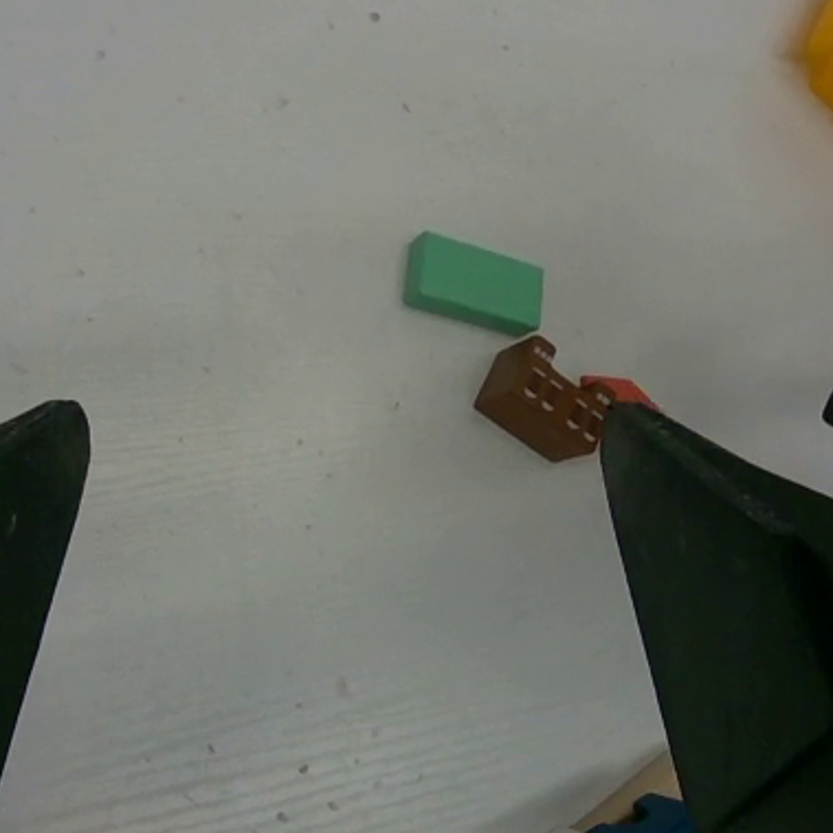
Input: Is the width of the green block near <453, 280> shorter than 20 mm?
Output: No.
Input: the spot where the brown notched block near <528, 401> is: what camera-relative move (left/right, up/down, forward/back) gets the green block near <453, 280> there?
Output: Right by 28 mm / down by 49 mm / back by 20 mm.
